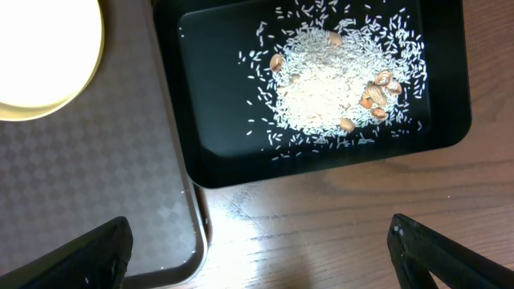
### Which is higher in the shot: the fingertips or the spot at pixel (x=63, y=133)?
the spot at pixel (x=63, y=133)

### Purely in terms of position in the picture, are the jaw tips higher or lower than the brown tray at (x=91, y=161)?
lower

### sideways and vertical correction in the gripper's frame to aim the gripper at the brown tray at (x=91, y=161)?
0.180 m to the left and 0.066 m down

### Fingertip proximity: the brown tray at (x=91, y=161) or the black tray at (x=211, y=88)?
black tray

